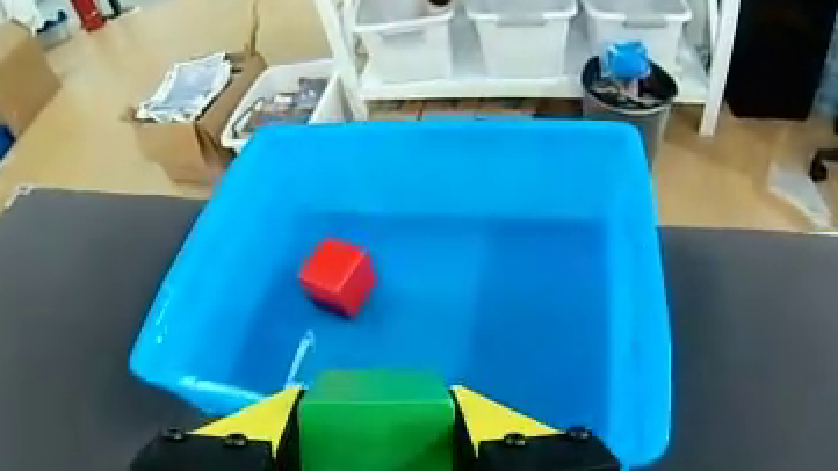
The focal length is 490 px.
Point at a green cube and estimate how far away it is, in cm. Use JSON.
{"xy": [374, 467], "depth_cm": 9.6}
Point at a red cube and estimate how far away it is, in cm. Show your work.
Position in the image: (337, 274)
Edge pixels: (322, 308), (355, 243)
Size in the image = sqrt((355 - 322)^2 + (308 - 243)^2) = 73 px
Actual size ≈ 3.9 cm
Depth = focal length * actual size / size in the image = 490 * 3.9 / 73 = 26.2 cm
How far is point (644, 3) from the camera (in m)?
1.147
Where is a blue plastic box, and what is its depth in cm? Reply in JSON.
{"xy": [495, 258], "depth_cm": 27.4}
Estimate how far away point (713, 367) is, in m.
0.201
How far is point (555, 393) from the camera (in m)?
0.214
